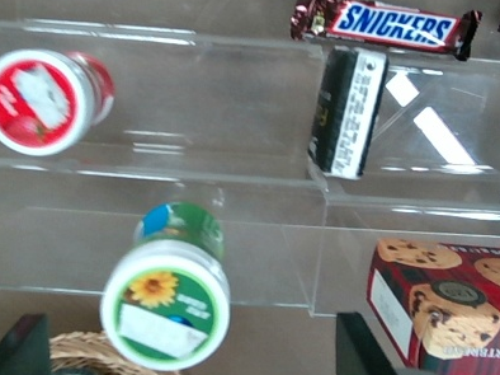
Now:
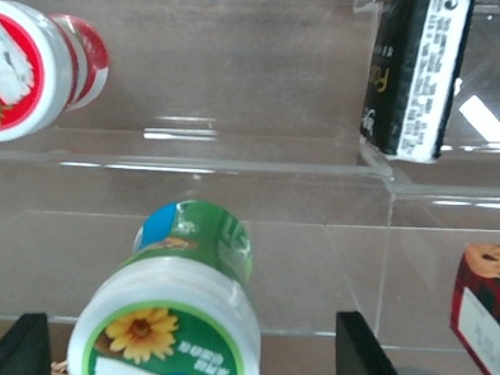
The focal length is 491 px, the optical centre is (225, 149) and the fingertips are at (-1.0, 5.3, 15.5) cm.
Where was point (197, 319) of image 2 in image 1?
[191, 280]
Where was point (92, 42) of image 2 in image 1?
[102, 77]
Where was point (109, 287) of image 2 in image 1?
[129, 259]
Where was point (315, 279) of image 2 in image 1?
[269, 263]
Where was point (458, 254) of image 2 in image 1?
[373, 246]
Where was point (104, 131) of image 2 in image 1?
[107, 145]
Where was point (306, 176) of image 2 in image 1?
[265, 186]
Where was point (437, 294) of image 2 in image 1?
[359, 276]
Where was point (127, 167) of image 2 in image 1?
[130, 176]
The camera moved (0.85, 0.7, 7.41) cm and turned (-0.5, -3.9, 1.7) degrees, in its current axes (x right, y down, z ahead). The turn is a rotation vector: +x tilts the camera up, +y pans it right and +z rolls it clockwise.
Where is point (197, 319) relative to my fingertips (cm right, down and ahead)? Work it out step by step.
In image 1: (191, 280)
Lens distortion: small
Without the rotation = (191, 280) rotated by (0.5, 3.9, -1.7) degrees = (228, 276)
Disparity in y = 276 - 319 = -43 px
Pixels from centre = 276 - 149 = 127 px
Depth = (focal length * move down - pixels from centre * move ahead) / disparity = (491 * 0.7 - 127 * 7.41) / (-43) = (343.7 - 941.07) / (-43) = -597.37 / (-43) = 13.9 cm
Right of the camera = (x - centre x) * depth / focal length = (197 - 225) * 13.9 / 491 = -0.8 cm
Down from the camera = (y - centre y) * depth / focal length = (319 - 149) * 13.9 / 491 = 4.8 cm
From the fingertips = (right, down, depth) - fingertips = (-0.8, 4.8, 13.9) - (-1.0, 5.3, 15.5) = (0.2, -0.5, -1.6) cm
Between the fingers? yes
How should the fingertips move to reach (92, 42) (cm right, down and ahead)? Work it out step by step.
In image 1: (102, 77)
Lens distortion: small
Without the rotation = (102, 77) rotated by (0.5, 3.9, -1.7) degrees = (135, 77)
Disparity in x = 135 - 92 = 43 px
Pixels from centre = 135 - 225 = -90 px
Depth = (focal length * move right - pixels from centre * move ahead) / disparity = (491 * 0.85 - (-90) * 7.41) / 43 = (417.35 - (-666.9)) / 43 = 1084.25 / 43 = 25.2 cm
Right of the camera = (x - centre x) * depth / focal length = (92 - 225) * 25.2 / 491 = -6.8 cm
Down from the camera = (y - centre y) * depth / focal length = (42 - 149) * 25.2 / 491 = -5.5 cm
From the fingertips = (right, down, depth) - fingertips = (-6.8, -5.5, 25.2) - (-1.0, 5.3, 15.5) = (-5.8, -10.8, 9.7) cm
Between the fingers? no
